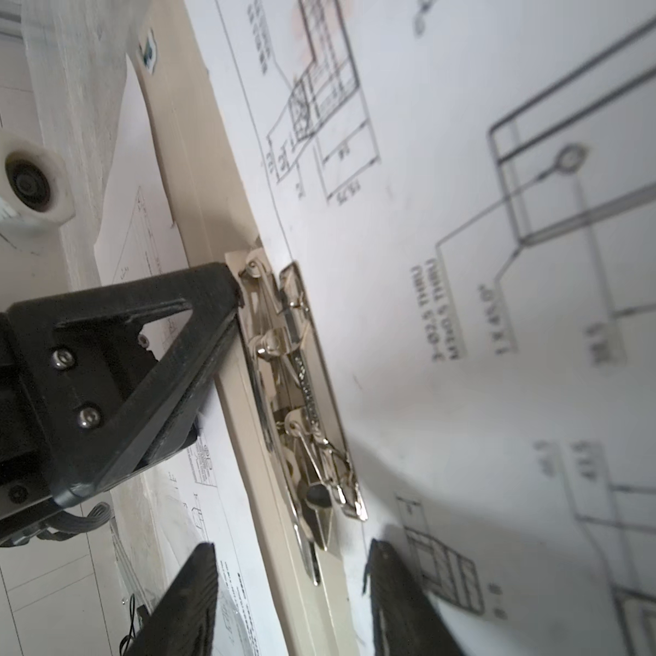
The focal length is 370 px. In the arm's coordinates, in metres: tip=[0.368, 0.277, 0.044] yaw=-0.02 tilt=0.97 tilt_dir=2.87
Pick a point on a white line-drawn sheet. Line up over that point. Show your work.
White line-drawn sheet: at (560, 242)
Where the gripper would land: (355, 521)
Offset right in the picture ≈ 0.042 m
Offset up in the picture ≈ 0.073 m
Picture right, in the arm's axes = (cos(yaw), sin(yaw)) = (cos(-0.02), sin(-0.02)) = (1.000, -0.020)
Picture up, in the arm's axes = (-sin(yaw), cos(yaw)) = (0.020, 1.000)
Move = offset right × picture right + offset up × picture up = 0.042 × (1.000, -0.020) + 0.073 × (0.020, 1.000) = (0.043, 0.072) m
New position = tip + move = (0.368, 0.277) + (0.043, 0.072) = (0.411, 0.349) m
Length of the move = √(0.043² + 0.072²) = 0.084 m
Lined up before the move (within 0.02 m)? 0.084 ≥ 0.02, so no
